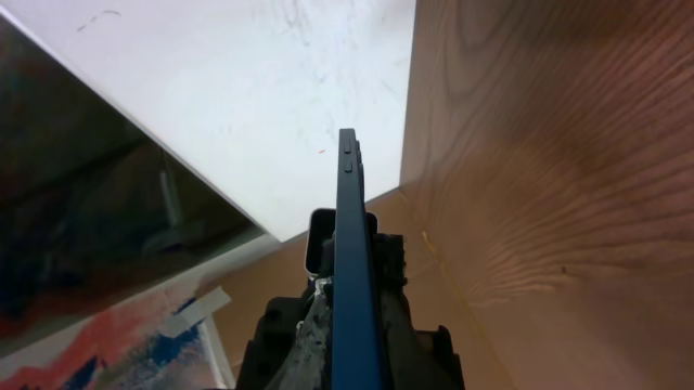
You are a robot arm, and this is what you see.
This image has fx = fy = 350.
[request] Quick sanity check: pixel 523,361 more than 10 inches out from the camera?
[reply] yes
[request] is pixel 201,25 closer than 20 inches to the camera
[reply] yes
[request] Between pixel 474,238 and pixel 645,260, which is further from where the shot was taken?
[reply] pixel 474,238
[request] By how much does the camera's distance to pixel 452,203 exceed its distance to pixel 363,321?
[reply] approximately 21.3 inches
